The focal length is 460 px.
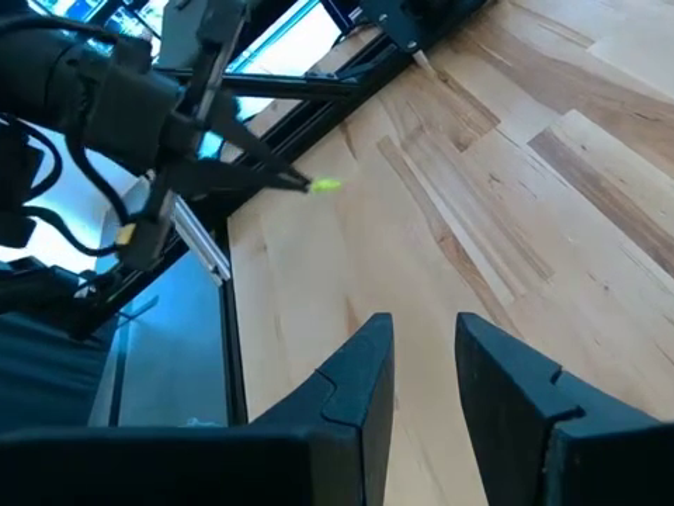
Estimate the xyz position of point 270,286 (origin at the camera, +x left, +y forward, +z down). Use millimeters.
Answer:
(66, 472, 33)

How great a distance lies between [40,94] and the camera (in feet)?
0.905

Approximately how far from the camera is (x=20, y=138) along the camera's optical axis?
28.3 cm

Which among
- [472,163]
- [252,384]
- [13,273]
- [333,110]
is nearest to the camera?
[472,163]

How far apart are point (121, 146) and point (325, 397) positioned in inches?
9.76

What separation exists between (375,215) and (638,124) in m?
0.223

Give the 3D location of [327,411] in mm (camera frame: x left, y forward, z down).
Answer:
(1, 62, 21)

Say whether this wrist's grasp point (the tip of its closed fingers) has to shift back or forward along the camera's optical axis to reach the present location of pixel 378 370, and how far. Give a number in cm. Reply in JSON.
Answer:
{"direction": "back", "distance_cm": 3.3}

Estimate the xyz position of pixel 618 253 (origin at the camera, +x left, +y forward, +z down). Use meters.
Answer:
(-0.173, 0.261, 0.000)

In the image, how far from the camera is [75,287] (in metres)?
0.646

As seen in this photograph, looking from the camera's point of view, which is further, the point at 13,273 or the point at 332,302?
the point at 13,273

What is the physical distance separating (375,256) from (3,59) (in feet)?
0.900

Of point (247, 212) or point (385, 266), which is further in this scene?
point (247, 212)

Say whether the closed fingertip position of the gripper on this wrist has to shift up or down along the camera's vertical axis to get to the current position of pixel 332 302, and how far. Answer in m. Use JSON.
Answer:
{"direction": "down", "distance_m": 0.025}

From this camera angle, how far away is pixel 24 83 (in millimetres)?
274

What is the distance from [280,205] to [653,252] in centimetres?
38.9

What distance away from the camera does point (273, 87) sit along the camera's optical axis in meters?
0.518

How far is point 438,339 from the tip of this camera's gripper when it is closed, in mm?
215

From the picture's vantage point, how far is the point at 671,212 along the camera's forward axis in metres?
0.252

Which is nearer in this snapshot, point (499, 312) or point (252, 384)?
point (499, 312)

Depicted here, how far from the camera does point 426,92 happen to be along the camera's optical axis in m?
0.476

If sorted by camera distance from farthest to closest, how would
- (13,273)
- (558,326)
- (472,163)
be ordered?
(13,273) > (472,163) > (558,326)

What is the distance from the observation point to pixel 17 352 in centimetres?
204.9

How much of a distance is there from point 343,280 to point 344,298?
2.0 cm

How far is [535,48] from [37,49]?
382 millimetres

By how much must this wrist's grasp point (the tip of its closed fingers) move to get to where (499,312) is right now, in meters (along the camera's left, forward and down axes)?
(-0.086, 0.186, 0.021)

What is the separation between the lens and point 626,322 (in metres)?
0.239
